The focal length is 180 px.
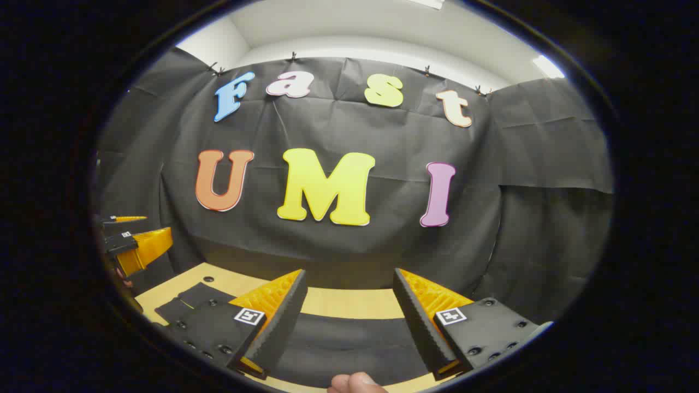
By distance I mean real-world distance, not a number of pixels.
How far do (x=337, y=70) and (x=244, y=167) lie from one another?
0.68 metres

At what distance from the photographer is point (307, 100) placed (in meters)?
0.62

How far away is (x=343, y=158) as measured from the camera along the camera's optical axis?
62.5cm

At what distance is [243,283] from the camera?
58.0 centimetres

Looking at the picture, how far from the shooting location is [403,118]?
66.1 centimetres

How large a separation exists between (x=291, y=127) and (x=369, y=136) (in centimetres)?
31.4

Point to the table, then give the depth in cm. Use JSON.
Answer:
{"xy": [350, 303], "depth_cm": 59.0}

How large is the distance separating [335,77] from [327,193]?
0.64 metres

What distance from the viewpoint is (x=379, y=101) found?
0.66m

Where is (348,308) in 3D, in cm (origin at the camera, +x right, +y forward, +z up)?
(-0.7, 57.3, -48.1)

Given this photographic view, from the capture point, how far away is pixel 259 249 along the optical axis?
23.09 inches

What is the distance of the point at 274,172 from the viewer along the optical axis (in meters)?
0.61

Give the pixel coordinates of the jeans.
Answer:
[338,343]

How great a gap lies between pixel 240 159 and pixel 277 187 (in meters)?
0.22

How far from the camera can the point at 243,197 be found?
0.59 meters

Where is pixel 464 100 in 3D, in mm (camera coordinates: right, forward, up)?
(674, 707, 676)
